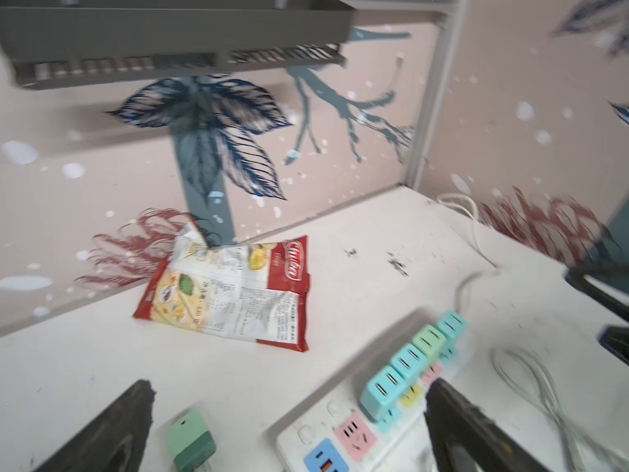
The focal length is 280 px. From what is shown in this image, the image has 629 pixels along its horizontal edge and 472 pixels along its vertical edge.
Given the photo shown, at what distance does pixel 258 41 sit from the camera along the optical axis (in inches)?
12.72

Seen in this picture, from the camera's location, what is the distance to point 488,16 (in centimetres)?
61.9

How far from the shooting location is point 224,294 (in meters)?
0.433

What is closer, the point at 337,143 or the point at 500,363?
the point at 500,363

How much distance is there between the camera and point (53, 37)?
219mm

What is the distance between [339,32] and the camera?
1.261 feet

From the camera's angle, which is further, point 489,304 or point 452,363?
point 489,304

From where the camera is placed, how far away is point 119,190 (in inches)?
17.37

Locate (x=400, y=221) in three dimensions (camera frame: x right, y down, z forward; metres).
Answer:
(0.204, -0.034, 0.699)

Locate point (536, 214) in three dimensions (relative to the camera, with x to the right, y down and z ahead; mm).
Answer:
(485, -45, 664)

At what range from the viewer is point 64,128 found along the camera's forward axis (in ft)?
1.195

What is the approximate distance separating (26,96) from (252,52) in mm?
308

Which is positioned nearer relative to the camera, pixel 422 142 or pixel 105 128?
pixel 105 128

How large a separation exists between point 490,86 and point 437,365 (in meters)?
0.591

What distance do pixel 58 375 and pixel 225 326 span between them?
0.232m

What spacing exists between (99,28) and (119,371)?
38.5 cm

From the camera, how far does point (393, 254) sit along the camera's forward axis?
1.964ft

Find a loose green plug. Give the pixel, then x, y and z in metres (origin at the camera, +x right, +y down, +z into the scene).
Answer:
(190, 441), at (-0.135, 0.206, 0.286)
